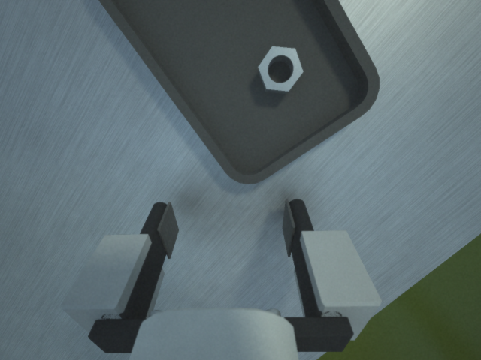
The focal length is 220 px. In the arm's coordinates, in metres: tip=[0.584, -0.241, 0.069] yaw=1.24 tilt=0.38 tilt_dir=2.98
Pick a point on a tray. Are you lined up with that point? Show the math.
Tray: pixel (229, 83)
Going straight down, the gripper lands at: (231, 207)
Error right in the picture ~ 0.003 m
Error up in the picture ~ 0.074 m
Picture right, in the arm's axes = (cos(yaw), sin(yaw)) = (cos(1.24), sin(1.24)) = (0.325, 0.946)
Picture up, in the arm's axes = (-sin(yaw), cos(yaw)) = (-0.946, 0.325)
Move = error right * picture right + error up * picture up = 0.003 * (0.325, 0.946) + 0.074 * (-0.946, 0.325) = (-0.069, 0.027) m
Target = tip + move = (0.584, -0.241) + (-0.069, 0.027) = (0.515, -0.214) m
Distance to move = sqrt((-0.069)**2 + 0.027**2) = 0.074 m
Lined up (within 0.02 m)? 0.074 >= 0.02, so no
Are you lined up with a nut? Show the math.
Nut: pixel (283, 57)
Going straight down, the gripper lands at: (231, 207)
Error right in the picture ~ 0.032 m
Error up in the picture ~ 0.083 m
Picture right, in the arm's axes = (cos(yaw), sin(yaw)) = (cos(1.24), sin(1.24)) = (0.325, 0.946)
Picture up, in the arm's axes = (-sin(yaw), cos(yaw)) = (-0.946, 0.325)
Move = error right * picture right + error up * picture up = 0.032 * (0.325, 0.946) + 0.083 * (-0.946, 0.325) = (-0.068, 0.057) m
Target = tip + move = (0.584, -0.241) + (-0.068, 0.057) = (0.516, -0.184) m
Distance to move = sqrt((-0.068)**2 + 0.057**2) = 0.089 m
Lined up (within 0.02 m)? 0.089 >= 0.02, so no
